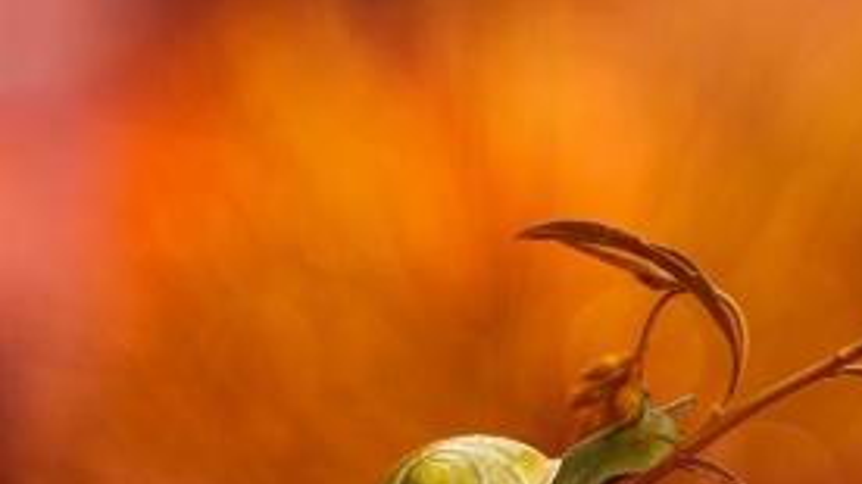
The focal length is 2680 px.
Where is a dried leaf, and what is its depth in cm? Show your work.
Location: (654, 276)
Edges: (544, 223), (748, 335)
Span in pixels = √((748 − 544)² + (335 − 223)²) = 233 px
Actual span ≈ 2.2 cm
Depth = focal length × actual span / span in pixels = 2680 × 2.2 / 233 = 25.3 cm
